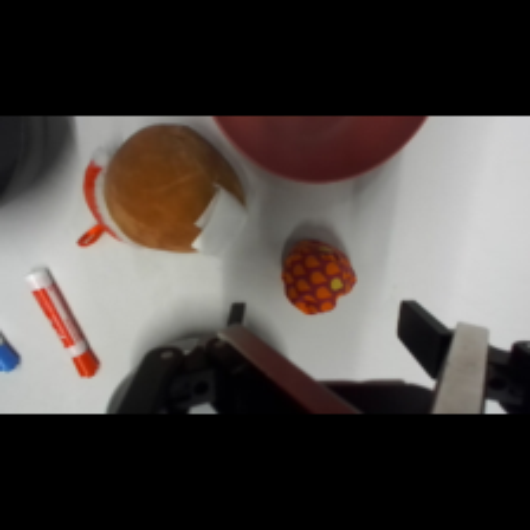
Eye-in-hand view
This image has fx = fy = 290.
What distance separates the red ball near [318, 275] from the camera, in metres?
Somewhere near 0.230 metres.
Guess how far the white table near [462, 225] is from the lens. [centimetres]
Depth: 27.8 centimetres.
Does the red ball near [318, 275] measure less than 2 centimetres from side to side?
no
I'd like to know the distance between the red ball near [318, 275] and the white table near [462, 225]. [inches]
I'd say 6.4 inches.
